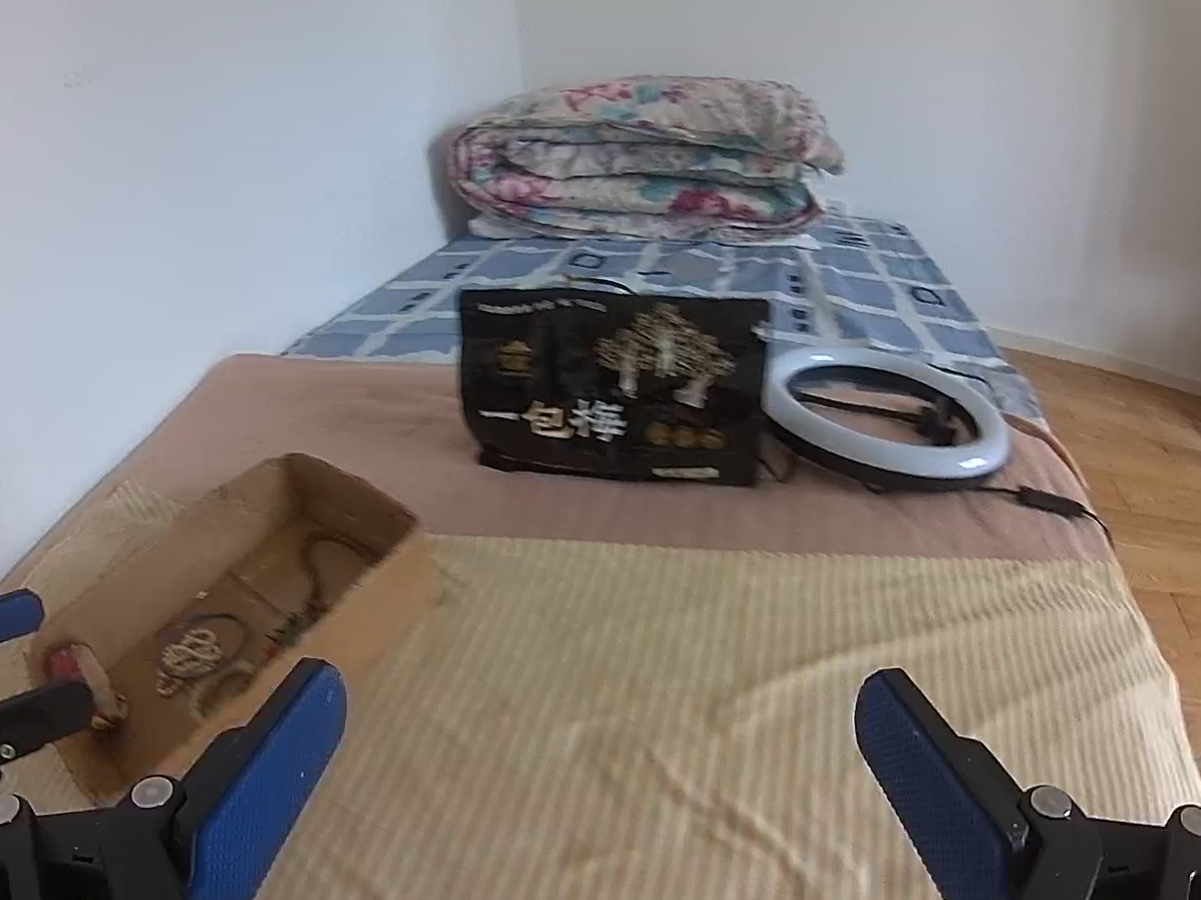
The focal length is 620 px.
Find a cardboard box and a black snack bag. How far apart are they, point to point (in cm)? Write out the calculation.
Cardboard box: at (230, 568), depth ~ 40.2 cm
Black snack bag: at (576, 382), depth ~ 45.9 cm
Difference in the image plane ~ 29.5 cm
Depth difference = 45.9 - 40.2 = 5.7 cm
Distance = sqrt(difference in the image plane**2 + depth difference**2) = sqrt(29.5**2 + 5.7**2) = 30.0 cm
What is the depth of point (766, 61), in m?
1.222
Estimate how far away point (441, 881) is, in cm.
23.9
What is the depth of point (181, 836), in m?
0.055
